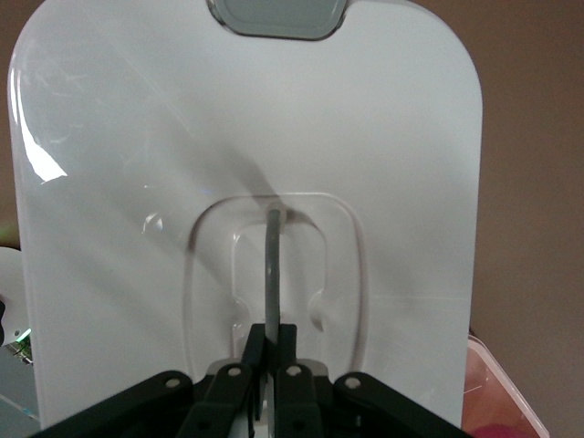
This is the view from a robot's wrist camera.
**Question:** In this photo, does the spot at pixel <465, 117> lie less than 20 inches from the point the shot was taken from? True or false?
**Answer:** True

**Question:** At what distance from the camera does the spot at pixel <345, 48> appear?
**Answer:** 7.1 inches

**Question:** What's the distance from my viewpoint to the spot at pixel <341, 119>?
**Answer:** 7.4 inches

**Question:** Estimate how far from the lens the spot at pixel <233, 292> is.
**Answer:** 7.9 inches

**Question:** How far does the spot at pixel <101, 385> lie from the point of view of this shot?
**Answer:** 7.5 inches

